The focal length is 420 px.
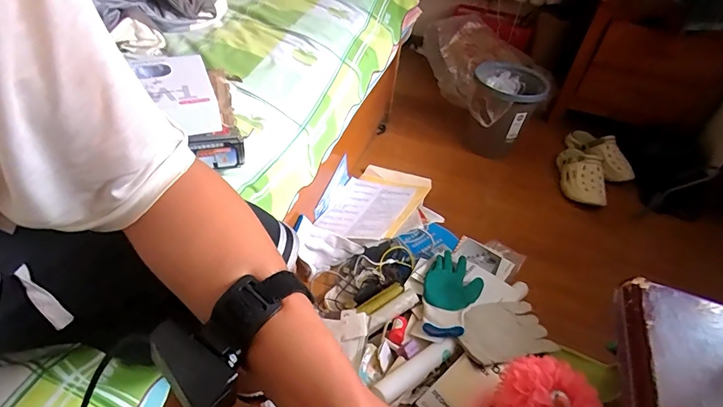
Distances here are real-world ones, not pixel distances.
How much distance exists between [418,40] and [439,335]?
1.44m

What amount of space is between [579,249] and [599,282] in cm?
10.9

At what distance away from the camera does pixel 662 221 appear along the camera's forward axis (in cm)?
127.3

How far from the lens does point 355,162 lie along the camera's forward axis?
4.499 ft

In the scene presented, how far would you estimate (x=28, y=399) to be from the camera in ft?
1.28

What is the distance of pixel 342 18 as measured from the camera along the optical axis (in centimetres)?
110.0

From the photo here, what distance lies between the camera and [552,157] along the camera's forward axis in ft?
4.84

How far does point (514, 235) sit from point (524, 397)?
0.64m

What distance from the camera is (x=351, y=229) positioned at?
3.531 feet

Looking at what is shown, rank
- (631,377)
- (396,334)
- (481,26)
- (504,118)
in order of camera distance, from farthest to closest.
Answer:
(481,26) → (504,118) → (396,334) → (631,377)

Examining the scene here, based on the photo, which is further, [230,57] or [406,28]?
[406,28]

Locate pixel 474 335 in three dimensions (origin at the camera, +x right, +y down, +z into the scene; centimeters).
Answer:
(22.7, 26.6, 84.2)

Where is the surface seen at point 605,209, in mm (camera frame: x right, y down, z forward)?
(753, 19, 1291)

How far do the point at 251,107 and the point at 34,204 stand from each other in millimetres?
514

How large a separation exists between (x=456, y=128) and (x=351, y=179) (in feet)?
1.67

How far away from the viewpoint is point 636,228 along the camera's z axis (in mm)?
1229

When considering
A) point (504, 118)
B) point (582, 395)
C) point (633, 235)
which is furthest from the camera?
point (504, 118)

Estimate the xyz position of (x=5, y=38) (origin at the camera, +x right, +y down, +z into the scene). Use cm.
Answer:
(-18.1, -8.4, 21.3)

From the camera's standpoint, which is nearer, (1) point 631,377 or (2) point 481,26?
(1) point 631,377

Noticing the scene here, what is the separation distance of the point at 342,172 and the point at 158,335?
0.95 meters

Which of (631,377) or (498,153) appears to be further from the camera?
(498,153)

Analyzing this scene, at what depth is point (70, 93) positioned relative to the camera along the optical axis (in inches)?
9.67

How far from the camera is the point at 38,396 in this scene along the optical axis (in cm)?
39.5
